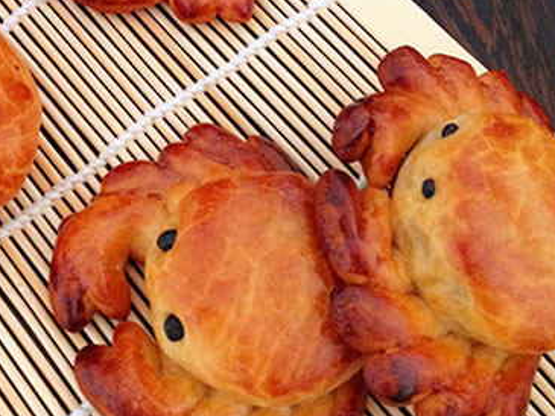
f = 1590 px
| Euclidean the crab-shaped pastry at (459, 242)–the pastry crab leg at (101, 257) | 3.8 inches |
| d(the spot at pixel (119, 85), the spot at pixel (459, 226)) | 4.8 inches |
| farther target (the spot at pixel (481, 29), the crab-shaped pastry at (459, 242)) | The spot at pixel (481, 29) |
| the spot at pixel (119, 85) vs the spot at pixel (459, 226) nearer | The spot at pixel (459, 226) |
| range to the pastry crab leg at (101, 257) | 16.7 inches |
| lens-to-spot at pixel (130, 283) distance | 17.2 inches |
